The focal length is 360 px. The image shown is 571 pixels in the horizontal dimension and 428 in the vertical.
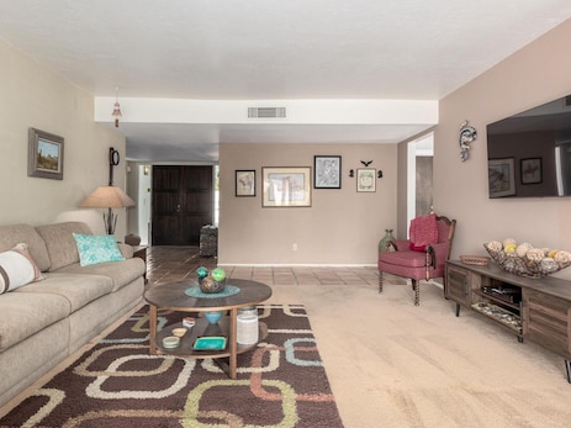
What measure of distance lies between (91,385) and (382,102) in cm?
432

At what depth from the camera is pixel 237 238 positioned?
631 centimetres

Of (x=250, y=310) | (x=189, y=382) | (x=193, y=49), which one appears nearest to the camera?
(x=189, y=382)

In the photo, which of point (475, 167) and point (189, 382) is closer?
point (189, 382)

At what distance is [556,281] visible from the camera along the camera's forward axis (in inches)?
103

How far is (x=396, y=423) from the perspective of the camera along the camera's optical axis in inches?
69.9

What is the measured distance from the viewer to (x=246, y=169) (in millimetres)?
6274

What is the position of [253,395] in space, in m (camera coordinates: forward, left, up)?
(1.97, 0.18, -0.98)

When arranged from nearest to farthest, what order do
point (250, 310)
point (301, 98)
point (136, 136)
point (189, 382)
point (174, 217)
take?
point (189, 382), point (250, 310), point (301, 98), point (136, 136), point (174, 217)

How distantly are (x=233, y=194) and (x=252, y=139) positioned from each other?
3.34ft

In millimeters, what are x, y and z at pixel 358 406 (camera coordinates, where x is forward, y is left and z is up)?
(1916, -375, -1001)

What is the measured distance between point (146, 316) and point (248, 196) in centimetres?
335

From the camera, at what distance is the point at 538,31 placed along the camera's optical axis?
288 centimetres

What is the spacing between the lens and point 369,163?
6.39 m

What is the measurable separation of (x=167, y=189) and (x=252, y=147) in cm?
371

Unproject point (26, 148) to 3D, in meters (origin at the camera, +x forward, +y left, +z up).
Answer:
(3.19, 2.41, 0.61)

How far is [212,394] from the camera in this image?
6.44 ft

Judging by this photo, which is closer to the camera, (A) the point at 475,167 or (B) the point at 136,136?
(A) the point at 475,167

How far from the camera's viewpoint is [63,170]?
12.4 feet

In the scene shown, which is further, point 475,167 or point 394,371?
point 475,167

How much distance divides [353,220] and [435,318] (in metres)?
3.10

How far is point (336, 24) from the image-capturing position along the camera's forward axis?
270cm

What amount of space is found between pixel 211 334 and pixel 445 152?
3.61 metres
